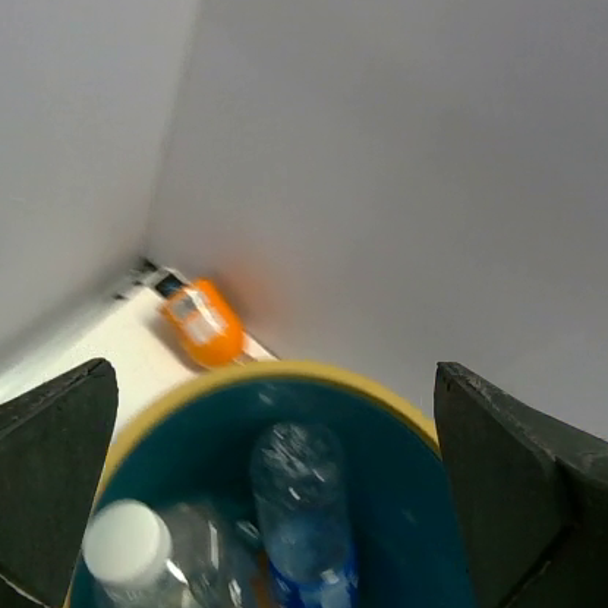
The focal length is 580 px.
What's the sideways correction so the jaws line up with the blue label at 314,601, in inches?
Right: 0.8 in
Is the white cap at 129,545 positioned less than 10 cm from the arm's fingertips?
No
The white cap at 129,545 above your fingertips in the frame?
No
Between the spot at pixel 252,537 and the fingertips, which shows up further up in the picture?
The fingertips
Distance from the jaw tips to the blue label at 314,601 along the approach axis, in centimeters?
1.0 cm
